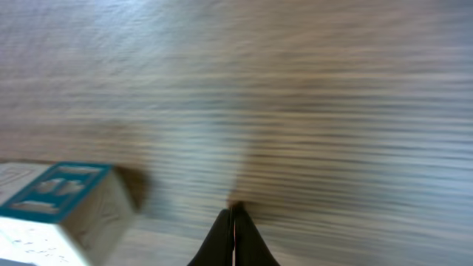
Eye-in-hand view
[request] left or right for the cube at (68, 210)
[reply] left
